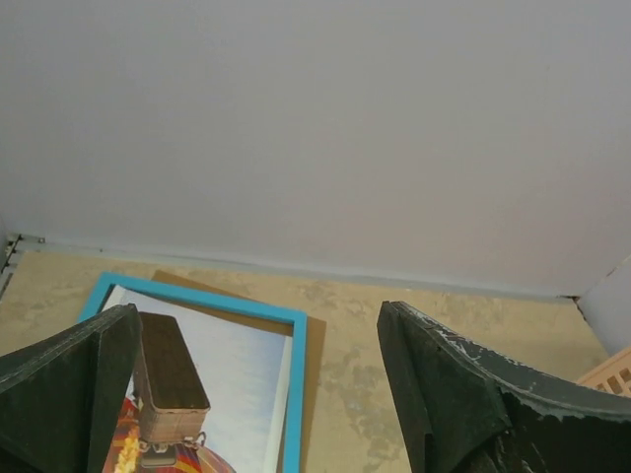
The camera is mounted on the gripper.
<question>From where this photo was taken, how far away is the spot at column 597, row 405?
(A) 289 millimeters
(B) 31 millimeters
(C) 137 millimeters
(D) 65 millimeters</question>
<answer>D</answer>
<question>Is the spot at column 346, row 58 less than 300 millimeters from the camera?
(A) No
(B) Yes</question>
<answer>A</answer>
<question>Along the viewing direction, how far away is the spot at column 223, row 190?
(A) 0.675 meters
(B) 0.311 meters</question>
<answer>A</answer>
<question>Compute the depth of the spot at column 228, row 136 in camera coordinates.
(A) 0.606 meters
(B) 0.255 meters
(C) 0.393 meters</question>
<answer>A</answer>
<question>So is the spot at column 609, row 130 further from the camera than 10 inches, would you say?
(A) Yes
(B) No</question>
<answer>A</answer>
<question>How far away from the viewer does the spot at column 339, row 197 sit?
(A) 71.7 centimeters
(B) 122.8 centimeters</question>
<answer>A</answer>
